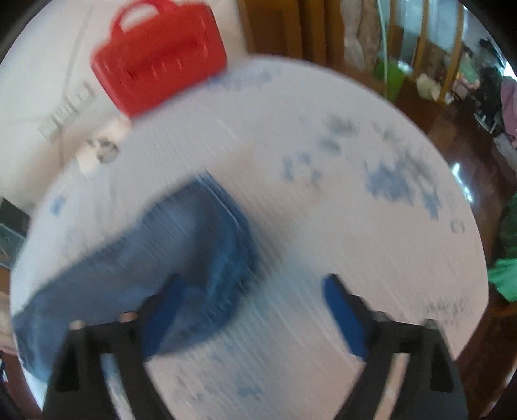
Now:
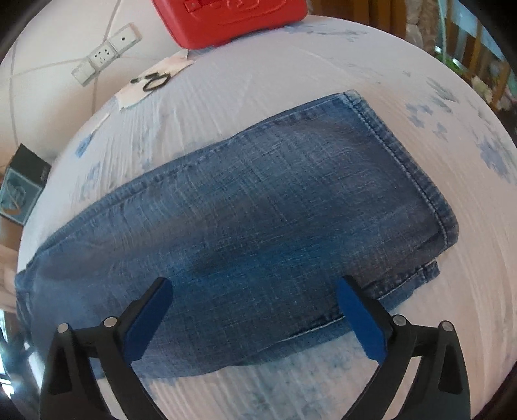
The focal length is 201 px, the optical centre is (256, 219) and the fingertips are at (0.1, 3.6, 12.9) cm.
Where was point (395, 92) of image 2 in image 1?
[279, 146]
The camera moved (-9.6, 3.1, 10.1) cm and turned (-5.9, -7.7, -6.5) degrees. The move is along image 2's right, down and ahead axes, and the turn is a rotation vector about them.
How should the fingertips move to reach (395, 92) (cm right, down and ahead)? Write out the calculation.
In image 1: (279, 146)
Lens distortion: too large to triangulate
Depth ≈ 17.0 cm
Right of the camera ≈ 17.8 cm
Down from the camera ≈ -16.2 cm
From the fingertips = (right, down, depth) − fingertips = (17.8, -16.2, 17.0) − (0.1, 3.6, 12.9) = (17.7, -19.8, 4.1) cm
Would closing now pinch that exact spot? no
